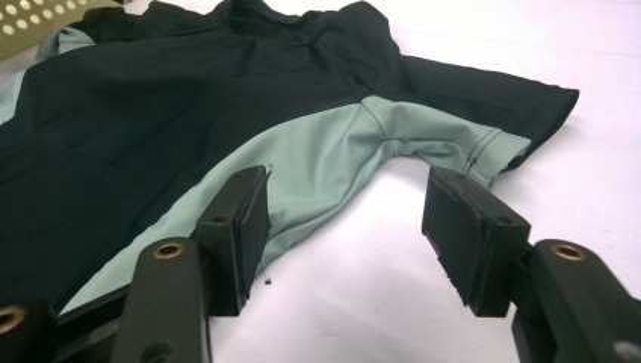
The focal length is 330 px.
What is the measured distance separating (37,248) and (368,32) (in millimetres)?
262

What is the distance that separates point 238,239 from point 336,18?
0.904 feet

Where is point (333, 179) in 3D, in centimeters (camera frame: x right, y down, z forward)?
(0.7, -0.1, 17.2)

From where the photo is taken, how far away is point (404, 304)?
136 mm

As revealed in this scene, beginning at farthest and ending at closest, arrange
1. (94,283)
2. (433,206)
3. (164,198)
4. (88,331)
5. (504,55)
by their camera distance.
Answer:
(504,55) → (164,198) → (94,283) → (433,206) → (88,331)

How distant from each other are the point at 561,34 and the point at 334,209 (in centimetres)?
26.8

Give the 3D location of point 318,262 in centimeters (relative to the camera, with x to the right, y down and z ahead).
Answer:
(-0.1, 3.8, 15.2)

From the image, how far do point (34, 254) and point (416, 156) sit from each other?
0.208 meters

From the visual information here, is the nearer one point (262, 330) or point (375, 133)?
point (262, 330)

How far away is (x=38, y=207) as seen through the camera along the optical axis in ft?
0.603

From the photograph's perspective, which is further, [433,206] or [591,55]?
[591,55]

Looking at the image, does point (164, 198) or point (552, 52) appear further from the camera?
point (552, 52)

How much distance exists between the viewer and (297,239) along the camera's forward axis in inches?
6.24

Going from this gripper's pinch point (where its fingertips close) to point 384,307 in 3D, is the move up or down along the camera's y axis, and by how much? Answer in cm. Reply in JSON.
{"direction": "down", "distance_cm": 4.6}

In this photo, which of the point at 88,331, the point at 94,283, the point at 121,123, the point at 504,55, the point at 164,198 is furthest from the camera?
the point at 504,55

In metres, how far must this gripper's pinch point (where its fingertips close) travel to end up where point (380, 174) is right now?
0.078

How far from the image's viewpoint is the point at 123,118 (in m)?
0.217

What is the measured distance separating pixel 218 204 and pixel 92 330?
35 mm

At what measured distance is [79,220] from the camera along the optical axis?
174 mm

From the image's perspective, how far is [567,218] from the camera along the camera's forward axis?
157 mm

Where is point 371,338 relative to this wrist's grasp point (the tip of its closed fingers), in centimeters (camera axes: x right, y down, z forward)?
(1.1, 5.5, 1.6)

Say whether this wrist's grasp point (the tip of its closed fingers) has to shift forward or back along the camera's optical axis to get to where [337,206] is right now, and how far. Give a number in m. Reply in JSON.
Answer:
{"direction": "forward", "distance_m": 0.053}

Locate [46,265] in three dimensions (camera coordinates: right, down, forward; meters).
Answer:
(-0.133, 0.041, 0.159)

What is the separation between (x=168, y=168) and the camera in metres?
0.189

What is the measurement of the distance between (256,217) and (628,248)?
0.537 ft

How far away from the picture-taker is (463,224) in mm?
82

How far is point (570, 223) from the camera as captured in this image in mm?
155
